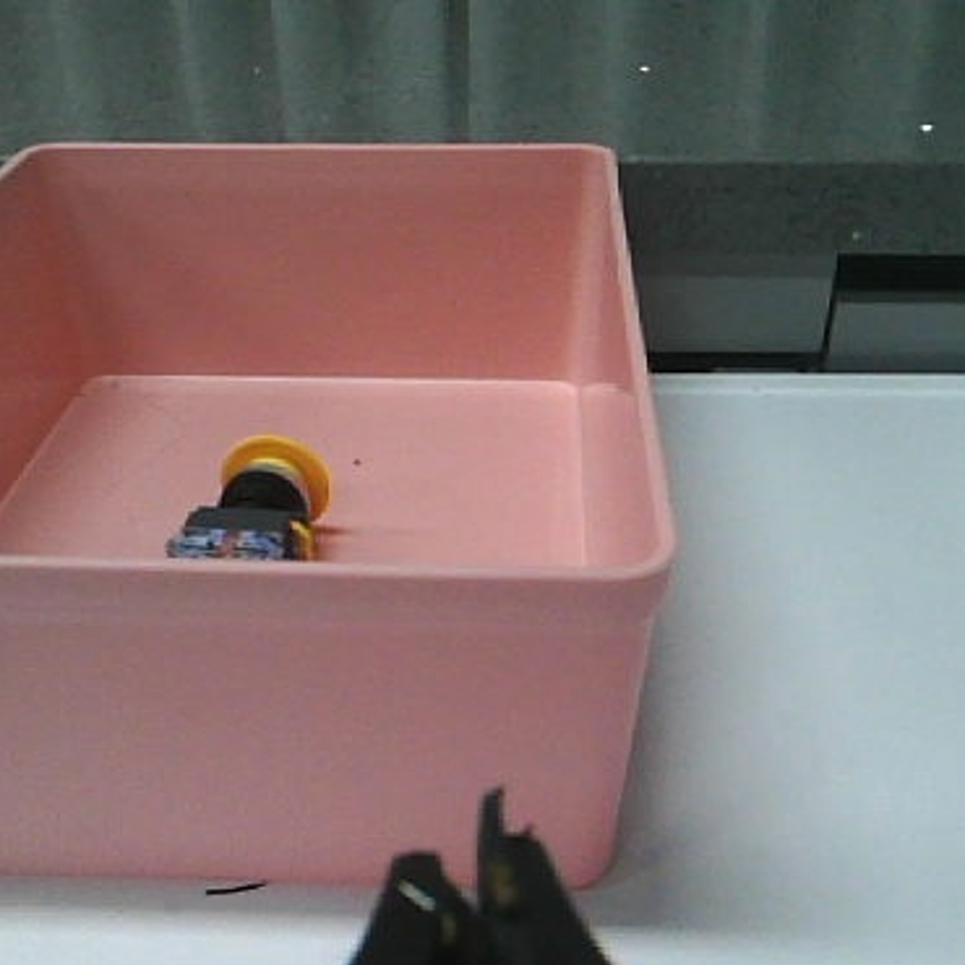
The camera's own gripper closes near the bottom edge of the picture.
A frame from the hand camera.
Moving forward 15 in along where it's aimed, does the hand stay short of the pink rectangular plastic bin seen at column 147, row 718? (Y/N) N.
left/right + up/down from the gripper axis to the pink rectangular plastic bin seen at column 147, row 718 Left by 2.8 in; down by 2.2 in.
